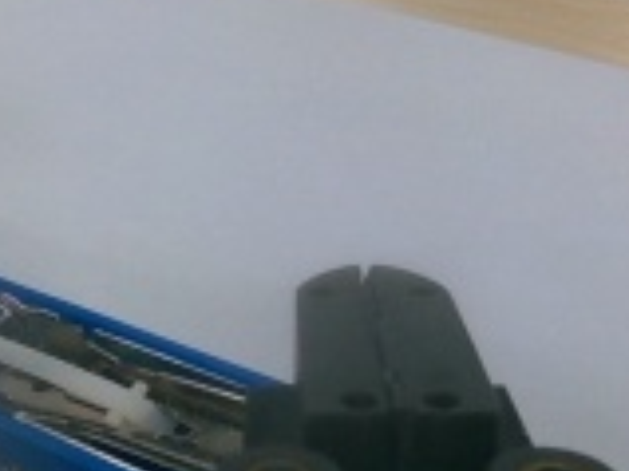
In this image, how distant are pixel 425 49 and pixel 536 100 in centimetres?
4.2

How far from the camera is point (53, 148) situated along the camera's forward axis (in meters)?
0.229

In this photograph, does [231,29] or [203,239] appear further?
[231,29]

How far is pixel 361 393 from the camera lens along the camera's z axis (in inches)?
3.12

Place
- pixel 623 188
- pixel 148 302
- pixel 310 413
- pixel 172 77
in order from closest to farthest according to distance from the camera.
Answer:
pixel 310 413
pixel 148 302
pixel 623 188
pixel 172 77

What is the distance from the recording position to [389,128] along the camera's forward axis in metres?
0.240

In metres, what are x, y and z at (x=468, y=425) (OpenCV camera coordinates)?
(0.013, 0.017, 0.075)

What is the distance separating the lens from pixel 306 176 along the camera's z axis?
0.222 metres

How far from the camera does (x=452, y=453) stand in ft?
0.246

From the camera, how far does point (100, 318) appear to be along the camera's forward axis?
0.137 m

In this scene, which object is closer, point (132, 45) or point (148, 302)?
point (148, 302)

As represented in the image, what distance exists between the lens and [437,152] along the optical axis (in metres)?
0.232

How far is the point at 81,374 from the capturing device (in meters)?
0.128

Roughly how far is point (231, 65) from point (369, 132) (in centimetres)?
5.3

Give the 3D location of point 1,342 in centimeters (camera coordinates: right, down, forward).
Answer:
(-4.9, 1.7, 13.3)

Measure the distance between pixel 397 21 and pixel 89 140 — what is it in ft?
0.374

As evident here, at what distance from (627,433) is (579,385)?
1.3 cm

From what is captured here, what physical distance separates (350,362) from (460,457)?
0.015 m

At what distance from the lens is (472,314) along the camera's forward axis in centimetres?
18.5

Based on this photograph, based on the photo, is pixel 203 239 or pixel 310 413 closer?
pixel 310 413

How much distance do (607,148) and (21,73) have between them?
6.70 inches

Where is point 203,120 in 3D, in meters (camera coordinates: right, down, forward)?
(-0.031, -0.032, 0.241)

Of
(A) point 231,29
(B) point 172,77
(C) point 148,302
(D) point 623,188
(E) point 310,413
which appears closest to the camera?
(E) point 310,413
